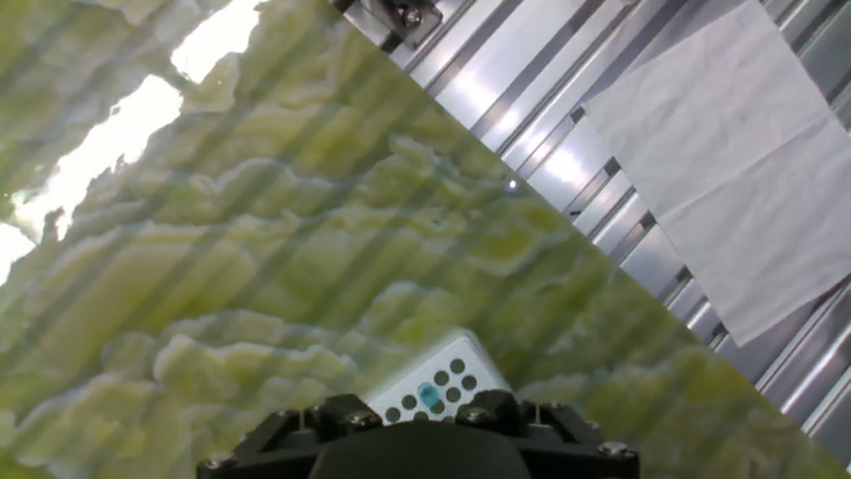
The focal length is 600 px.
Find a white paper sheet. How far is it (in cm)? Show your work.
Pixel: (720, 127)
Edge pixels: (668, 50), (825, 289)
Size in the image = sqrt((825 - 668)^2 + (289 - 50)^2) = 286 px
True size ≈ 18.2 cm
Distance from the camera = focal length * true size / size in the image = 600 * 18.2 / 286 = 38.2 cm
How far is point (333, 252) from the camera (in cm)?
37.2
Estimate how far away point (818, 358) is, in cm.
38.2
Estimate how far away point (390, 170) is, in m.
0.377
